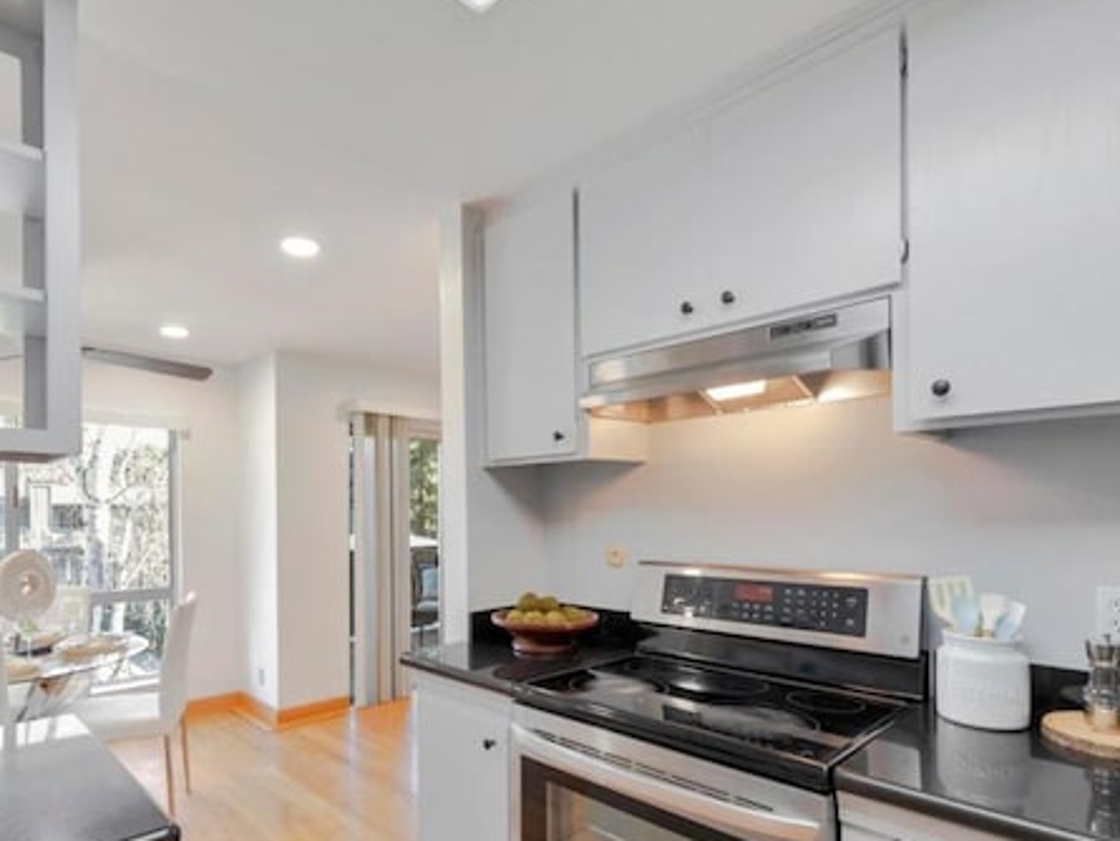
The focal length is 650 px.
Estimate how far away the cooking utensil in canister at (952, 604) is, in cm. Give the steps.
Endpoints: (964, 575), (964, 633)
Real size ≈ 12.7 cm
Size in the image = 633 - 575 = 58 px
Distance from the camera = focal length × real size / size in the image = 650 × 12.7 / 58 = 142.3 cm
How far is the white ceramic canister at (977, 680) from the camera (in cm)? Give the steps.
Endpoints: (983, 637), (983, 730)
Real size ≈ 18.5 cm
Size in the image = 730 - 637 = 93 px
Distance from the camera = focal length × real size / size in the image = 650 × 18.5 / 93 = 129.3 cm
